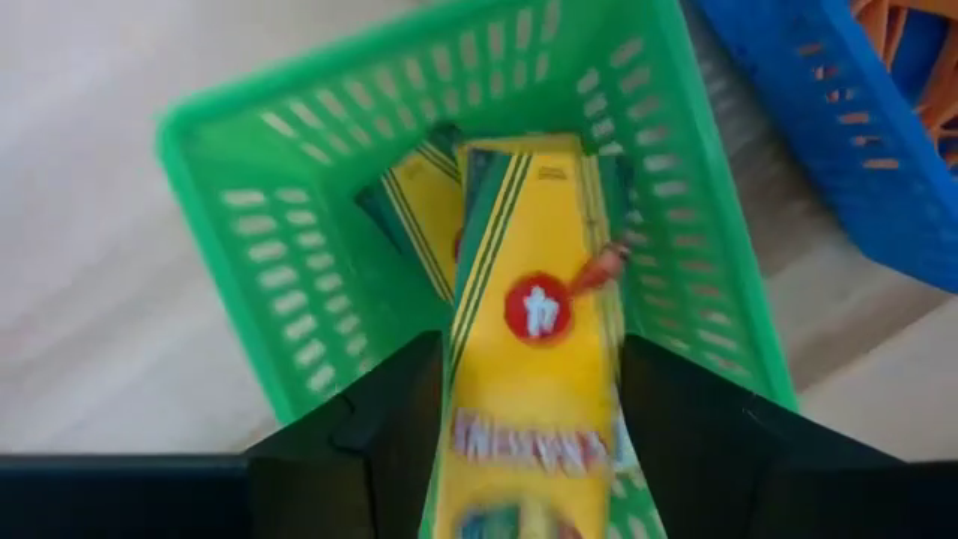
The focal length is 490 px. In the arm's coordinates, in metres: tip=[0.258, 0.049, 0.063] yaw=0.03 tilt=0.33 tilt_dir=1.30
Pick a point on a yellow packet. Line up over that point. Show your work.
Yellow packet: at (532, 225)
Spot straight below the gripper: (527, 358)
Error right in the picture ≈ -0.001 m
Error up in the picture ≈ 0.028 m
Picture right, in the arm's axes = (cos(yaw), sin(yaw)) = (cos(0.03), sin(0.03)) = (1.000, 0.030)
Picture up, in the arm's axes = (-sin(yaw), cos(yaw)) = (-0.030, 1.000)
Move = error right × picture right + error up × picture up = -0.001 × (1.000, 0.030) + 0.028 × (-0.030, 1.000) = (-0.002, 0.028) m
Target = tip + move = (0.258, 0.049) + (-0.002, 0.028) = (0.256, 0.077) m
Length of the move = √((-0.002)² + 0.028²) = 0.028 m
Already lined up (within 0.02 m)? 0.028 ≥ 0.02, so no
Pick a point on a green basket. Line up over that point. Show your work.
Green basket: at (300, 195)
Spot straight below the gripper: (527, 358)
Error right in the picture ≈ -0.061 m
Error up in the picture ≈ 0.042 m
Picture right, in the arm's axes = (cos(yaw), sin(yaw)) = (cos(0.03), sin(0.03)) = (1.000, 0.030)
Picture up, in the arm's axes = (-sin(yaw), cos(yaw)) = (-0.030, 1.000)
Move = error right × picture right + error up × picture up = -0.061 × (1.000, 0.030) + 0.042 × (-0.030, 1.000) = (-0.062, 0.040) m
Target = tip + move = (0.258, 0.049) + (-0.062, 0.040) = (0.196, 0.089) m
Length of the move = √((-0.062)² + 0.040²) = 0.074 m
Already lined up (within 0.02 m)? 0.074 ≥ 0.02, so no
